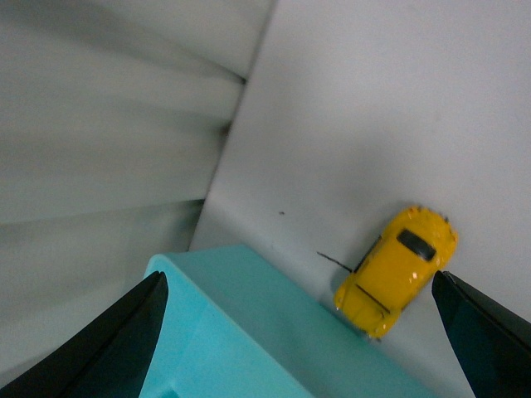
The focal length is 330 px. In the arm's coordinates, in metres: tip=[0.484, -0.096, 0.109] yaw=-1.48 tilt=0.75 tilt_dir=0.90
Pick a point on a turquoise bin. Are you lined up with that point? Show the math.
Turquoise bin: at (249, 332)
Spot straight below the gripper: (396, 231)
Offset right in the picture ~ -0.072 m
Offset up in the picture ~ -0.063 m
Picture right, in the arm's axes = (cos(yaw), sin(yaw)) = (cos(-1.48), sin(-1.48)) = (0.091, -0.996)
Picture up, in the arm's axes = (-sin(yaw), cos(yaw)) = (0.996, 0.091)
Move = offset right * picture right + offset up * picture up = -0.072 * (0.091, -0.996) + (-0.063) * (0.996, 0.091) = (-0.069, 0.066) m
New position = tip + move = (0.484, -0.096) + (-0.069, 0.066) = (0.415, -0.030) m
Length of the move = sqrt((-0.069)**2 + 0.066**2) = 0.095 m
Lined up (within 0.02 m)? 0.095 >= 0.02, so no
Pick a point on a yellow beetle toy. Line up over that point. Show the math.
Yellow beetle toy: at (397, 269)
Spot straight below the gripper: (396, 231)
Offset right in the picture ~ 0.003 m
Offset up in the picture ~ -0.023 m
Picture right, in the arm's axes = (cos(yaw), sin(yaw)) = (cos(-1.48), sin(-1.48)) = (0.091, -0.996)
Picture up, in the arm's axes = (-sin(yaw), cos(yaw)) = (0.996, 0.091)
Move = offset right * picture right + offset up * picture up = 0.003 * (0.091, -0.996) + (-0.023) * (0.996, 0.091) = (-0.023, -0.005) m
New position = tip + move = (0.484, -0.096) + (-0.023, -0.005) = (0.461, -0.101) m
Length of the move = sqrt((-0.023)**2 + (-0.005)**2) = 0.024 m
Already lined up (within 0.02 m)? 0.024 >= 0.02, so no
